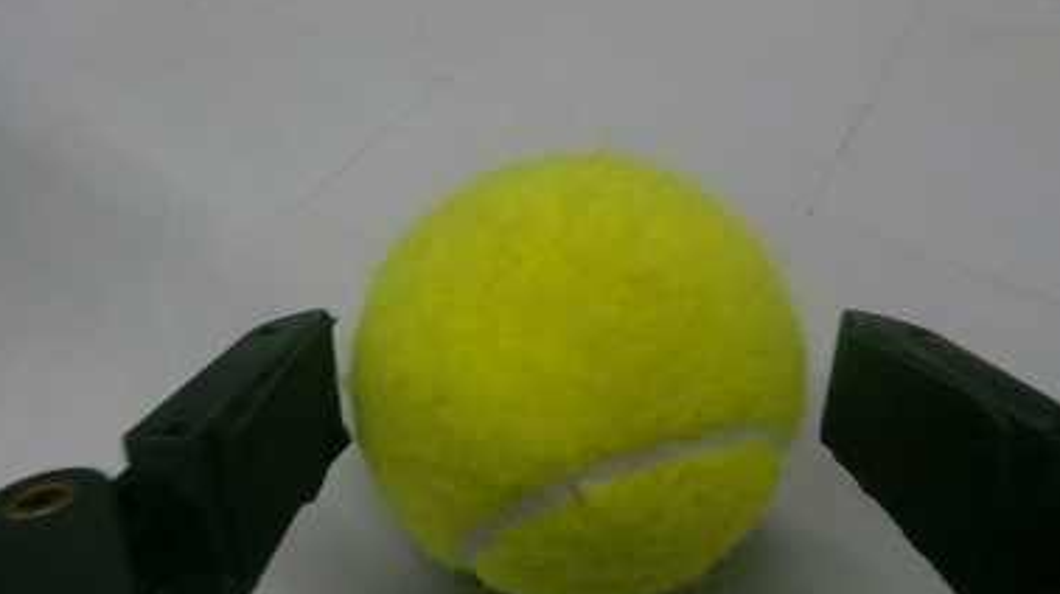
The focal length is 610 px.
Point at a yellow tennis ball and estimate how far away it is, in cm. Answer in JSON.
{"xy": [576, 376], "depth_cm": 6.9}
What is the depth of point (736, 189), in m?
0.169
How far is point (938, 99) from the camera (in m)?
0.189
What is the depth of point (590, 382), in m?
0.069
